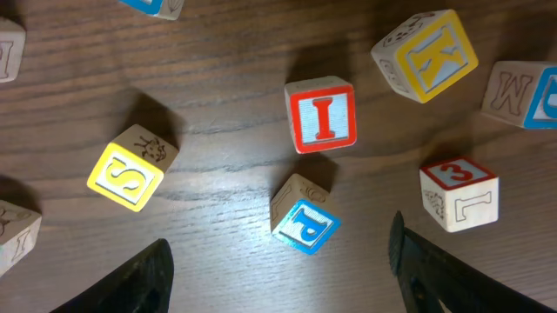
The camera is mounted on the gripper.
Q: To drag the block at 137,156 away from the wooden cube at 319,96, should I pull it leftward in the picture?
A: yes
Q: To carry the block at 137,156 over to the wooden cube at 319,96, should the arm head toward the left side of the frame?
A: no
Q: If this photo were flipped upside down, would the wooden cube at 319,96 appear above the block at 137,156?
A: no
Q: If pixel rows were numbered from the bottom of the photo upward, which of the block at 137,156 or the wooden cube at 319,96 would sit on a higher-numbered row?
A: the wooden cube
